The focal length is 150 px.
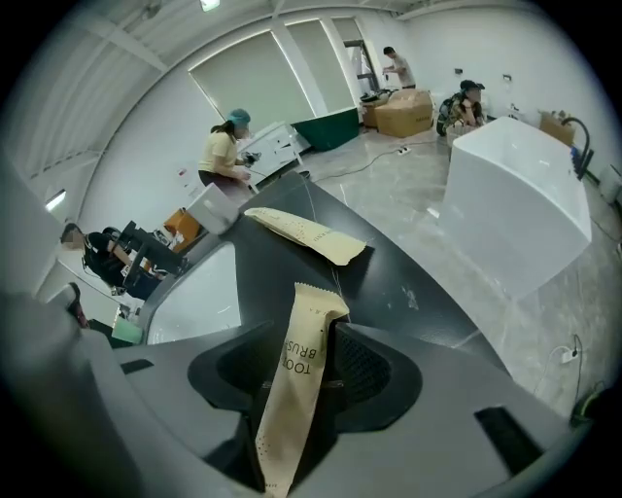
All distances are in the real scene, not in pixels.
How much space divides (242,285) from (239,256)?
61 millimetres

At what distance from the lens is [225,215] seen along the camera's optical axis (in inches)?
10.94

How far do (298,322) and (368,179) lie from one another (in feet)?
5.49

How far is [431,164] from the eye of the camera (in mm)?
1158

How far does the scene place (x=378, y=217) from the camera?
3.609 feet

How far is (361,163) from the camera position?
1.64m

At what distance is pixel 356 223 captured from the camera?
165mm

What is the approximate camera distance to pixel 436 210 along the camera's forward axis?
0.89m

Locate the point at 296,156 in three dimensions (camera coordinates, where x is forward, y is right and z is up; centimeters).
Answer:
(224.0, -19.8, 159.3)

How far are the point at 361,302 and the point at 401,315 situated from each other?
0.04 m

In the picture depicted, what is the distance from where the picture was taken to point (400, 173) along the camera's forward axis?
1.26m

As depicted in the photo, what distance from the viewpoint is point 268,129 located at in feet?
6.10

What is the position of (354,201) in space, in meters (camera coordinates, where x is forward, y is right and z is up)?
(1.314, 0.430, 0.455)

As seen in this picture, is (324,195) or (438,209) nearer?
(324,195)

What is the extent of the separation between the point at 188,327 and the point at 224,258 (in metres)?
0.14

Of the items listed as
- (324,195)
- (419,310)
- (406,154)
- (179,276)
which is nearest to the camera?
(419,310)

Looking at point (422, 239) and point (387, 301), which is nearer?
point (387, 301)
